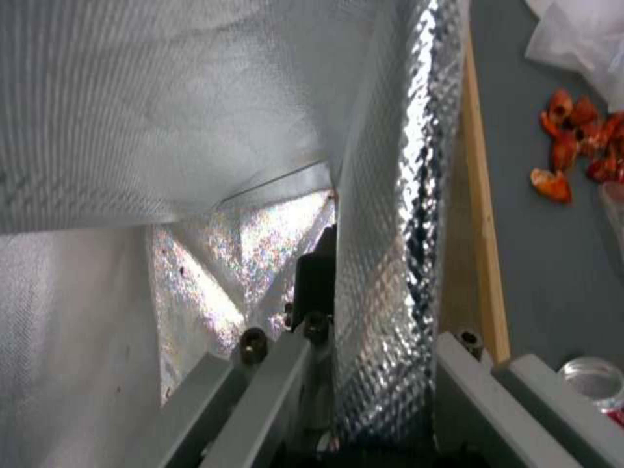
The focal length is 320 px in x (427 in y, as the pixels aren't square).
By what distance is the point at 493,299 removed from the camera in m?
0.33

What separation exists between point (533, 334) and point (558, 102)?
24.3 cm

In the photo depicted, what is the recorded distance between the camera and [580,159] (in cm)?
40.2

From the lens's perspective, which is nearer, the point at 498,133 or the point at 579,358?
the point at 579,358

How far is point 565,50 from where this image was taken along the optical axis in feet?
1.31

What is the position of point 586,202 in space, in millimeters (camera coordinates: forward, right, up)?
(379, 335, 28)

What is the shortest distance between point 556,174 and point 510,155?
0.168 feet

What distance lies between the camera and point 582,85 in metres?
0.45

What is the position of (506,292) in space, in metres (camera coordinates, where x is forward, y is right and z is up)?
(0.328, 0.204, -0.047)

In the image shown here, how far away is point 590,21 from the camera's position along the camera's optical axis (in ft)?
1.47

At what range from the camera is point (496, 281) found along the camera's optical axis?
1.091ft

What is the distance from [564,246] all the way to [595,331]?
0.07 m

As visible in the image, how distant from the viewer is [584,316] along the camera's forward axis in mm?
326

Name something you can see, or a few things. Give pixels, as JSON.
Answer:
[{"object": "foil wall", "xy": [383, 261]}]

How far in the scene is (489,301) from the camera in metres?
0.33

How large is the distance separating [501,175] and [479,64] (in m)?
0.14

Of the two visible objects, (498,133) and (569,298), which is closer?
(569,298)
